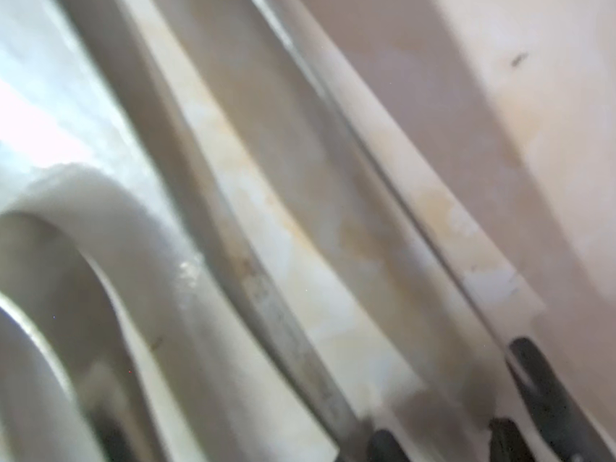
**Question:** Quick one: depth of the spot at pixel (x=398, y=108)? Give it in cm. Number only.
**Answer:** 6.8

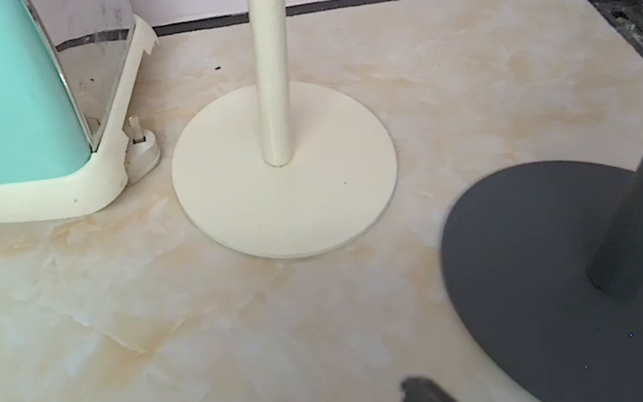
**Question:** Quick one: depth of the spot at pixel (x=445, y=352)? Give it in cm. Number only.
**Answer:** 29.8

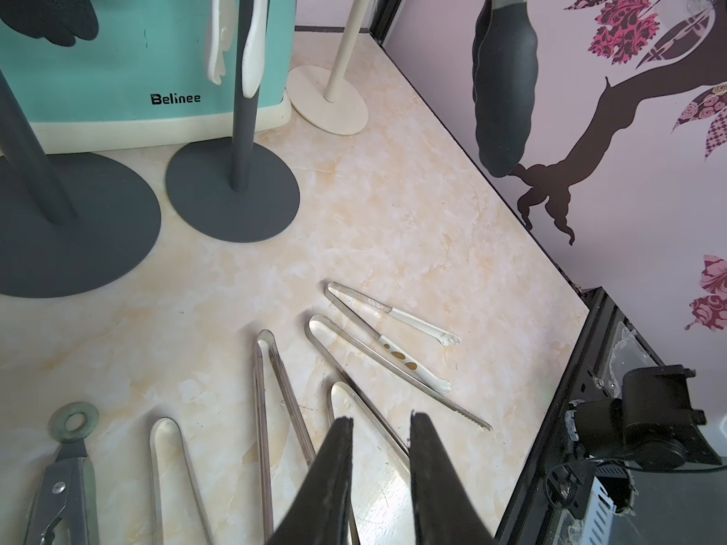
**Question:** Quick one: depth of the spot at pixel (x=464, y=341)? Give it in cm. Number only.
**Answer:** 40.6

